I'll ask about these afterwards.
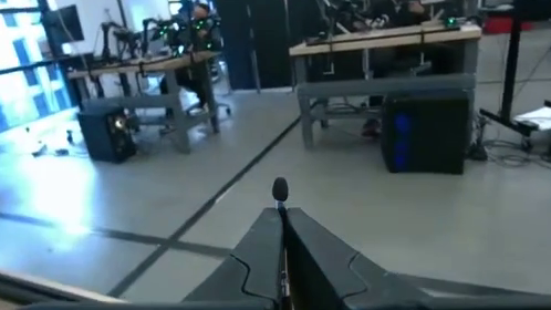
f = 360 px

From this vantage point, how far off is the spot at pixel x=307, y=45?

8.7 feet

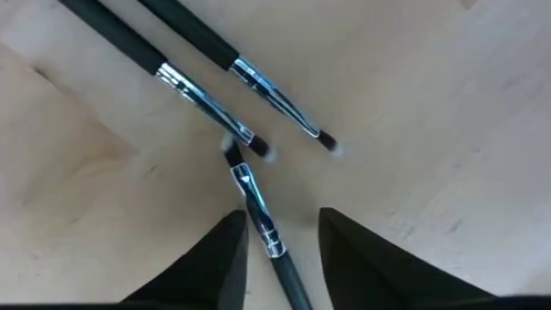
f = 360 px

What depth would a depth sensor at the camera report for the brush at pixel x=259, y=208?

0.3 feet

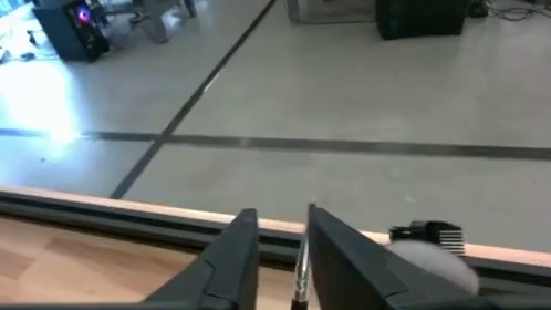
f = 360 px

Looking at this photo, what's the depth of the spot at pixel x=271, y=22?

9.5 feet

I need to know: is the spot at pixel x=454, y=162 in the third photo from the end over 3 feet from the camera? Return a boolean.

True

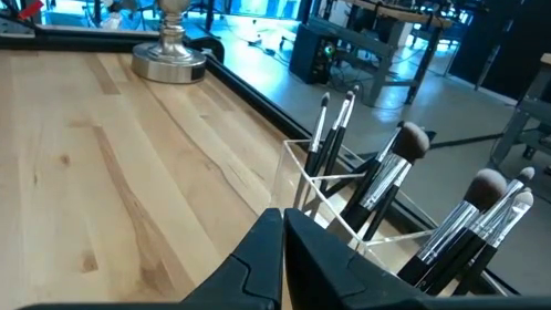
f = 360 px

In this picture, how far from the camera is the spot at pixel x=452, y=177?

8.0 feet

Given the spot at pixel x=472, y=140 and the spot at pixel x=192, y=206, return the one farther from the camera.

The spot at pixel x=472, y=140

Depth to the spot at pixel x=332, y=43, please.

11.7 feet

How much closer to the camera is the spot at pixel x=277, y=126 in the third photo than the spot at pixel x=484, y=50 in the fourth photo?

8.8 feet

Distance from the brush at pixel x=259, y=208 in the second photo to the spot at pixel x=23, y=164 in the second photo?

0.2 feet

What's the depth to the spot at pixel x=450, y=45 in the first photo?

7.9 feet

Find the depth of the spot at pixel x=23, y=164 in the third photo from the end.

0.3 feet

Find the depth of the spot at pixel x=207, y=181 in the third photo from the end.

0.3 feet

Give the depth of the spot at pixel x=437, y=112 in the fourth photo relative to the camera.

11.9 feet

